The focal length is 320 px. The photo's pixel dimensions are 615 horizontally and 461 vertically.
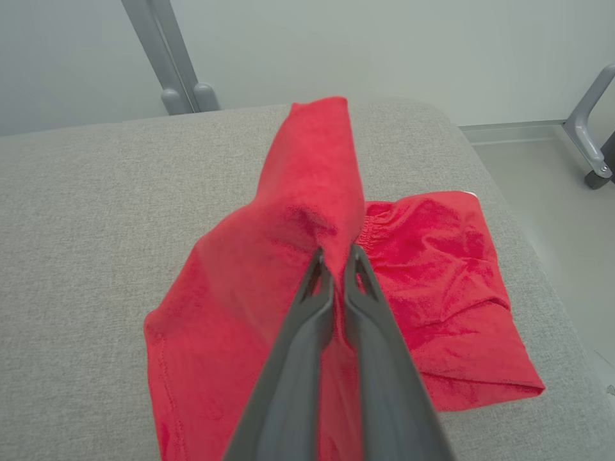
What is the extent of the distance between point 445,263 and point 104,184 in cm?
34.0

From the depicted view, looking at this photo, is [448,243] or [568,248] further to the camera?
[568,248]

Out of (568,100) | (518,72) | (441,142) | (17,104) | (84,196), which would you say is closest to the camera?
(84,196)

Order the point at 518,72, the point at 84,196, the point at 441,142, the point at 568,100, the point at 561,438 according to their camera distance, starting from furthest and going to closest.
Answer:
the point at 568,100 → the point at 518,72 → the point at 441,142 → the point at 84,196 → the point at 561,438

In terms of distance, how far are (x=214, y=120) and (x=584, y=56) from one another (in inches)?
35.08

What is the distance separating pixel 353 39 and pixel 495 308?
0.598 metres

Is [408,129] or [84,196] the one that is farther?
[408,129]

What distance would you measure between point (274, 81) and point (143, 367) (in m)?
0.616

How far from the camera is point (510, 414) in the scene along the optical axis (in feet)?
0.707

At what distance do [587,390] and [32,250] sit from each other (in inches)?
18.75

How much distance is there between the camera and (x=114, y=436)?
0.717 ft

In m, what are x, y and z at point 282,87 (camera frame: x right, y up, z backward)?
(-0.054, 0.315, -0.696)

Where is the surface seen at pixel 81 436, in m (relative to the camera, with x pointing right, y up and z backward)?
(-0.155, -0.141, -0.219)

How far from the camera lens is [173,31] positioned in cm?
58.1

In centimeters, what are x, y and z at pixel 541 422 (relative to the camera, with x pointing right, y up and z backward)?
(16.7, -13.8, -21.2)

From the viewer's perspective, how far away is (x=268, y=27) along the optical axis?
594 millimetres

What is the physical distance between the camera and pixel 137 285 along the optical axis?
0.897ft

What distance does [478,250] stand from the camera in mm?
257

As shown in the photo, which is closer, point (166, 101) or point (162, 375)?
point (162, 375)

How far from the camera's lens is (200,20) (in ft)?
1.878

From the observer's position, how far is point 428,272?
235 millimetres

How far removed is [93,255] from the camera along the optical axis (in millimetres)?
289

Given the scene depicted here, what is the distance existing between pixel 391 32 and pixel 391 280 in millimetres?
597
